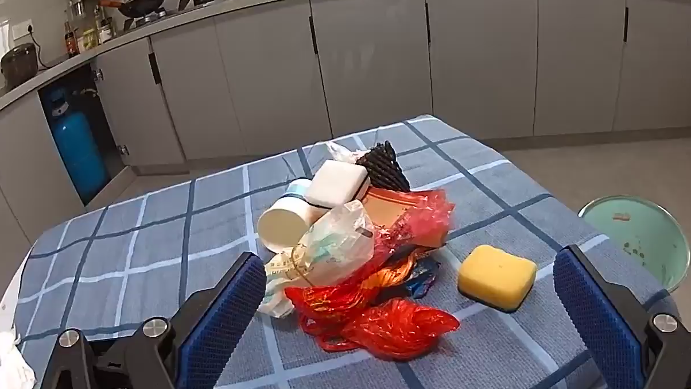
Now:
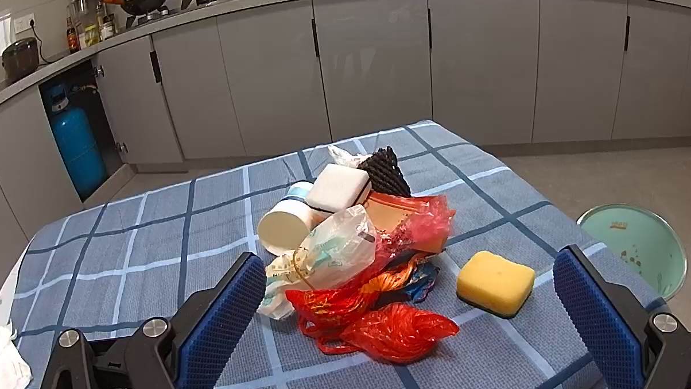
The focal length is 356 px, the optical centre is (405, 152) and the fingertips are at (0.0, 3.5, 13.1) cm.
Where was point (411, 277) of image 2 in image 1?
[411, 272]
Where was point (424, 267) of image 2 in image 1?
[424, 262]
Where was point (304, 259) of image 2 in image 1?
[302, 256]
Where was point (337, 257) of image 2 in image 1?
[336, 253]
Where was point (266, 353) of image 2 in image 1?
[267, 352]
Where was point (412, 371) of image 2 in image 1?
[414, 367]
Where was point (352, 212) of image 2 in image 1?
[349, 208]
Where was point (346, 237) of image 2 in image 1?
[344, 232]
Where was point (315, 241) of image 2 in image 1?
[314, 237]
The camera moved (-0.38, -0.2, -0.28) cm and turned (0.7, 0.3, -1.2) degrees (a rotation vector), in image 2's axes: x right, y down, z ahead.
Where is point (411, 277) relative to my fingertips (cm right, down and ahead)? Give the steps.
In image 1: (411, 272)
Lens distortion: small
Without the rotation = (411, 272) rotated by (-0.7, -0.3, 1.2) degrees = (407, 277)
Disparity in x = 407 - 411 = -4 px, too small to triangulate
Depth ~ 32.6 cm
Right of the camera ~ 0.5 cm
Down from the camera ~ 12.0 cm
Offset = (right, down, depth) - fingertips = (0.5, 12.0, 32.6) - (0.0, 3.5, 13.1) = (0.5, 8.5, 19.5) cm
Would the fingertips close on that exact spot? no
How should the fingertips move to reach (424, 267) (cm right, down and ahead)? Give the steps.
In image 1: (424, 262)
Lens distortion: small
Without the rotation = (424, 262) rotated by (-0.7, -0.3, 1.2) degrees = (420, 267)
Disparity in x = 420 - 424 = -4 px, too small to triangulate
Depth ~ 33.9 cm
Right of the camera ~ 1.8 cm
Down from the camera ~ 11.4 cm
Offset = (right, down, depth) - fingertips = (1.8, 11.4, 33.9) - (0.0, 3.5, 13.1) = (1.8, 7.9, 20.8) cm
Would the fingertips close on that exact spot? no
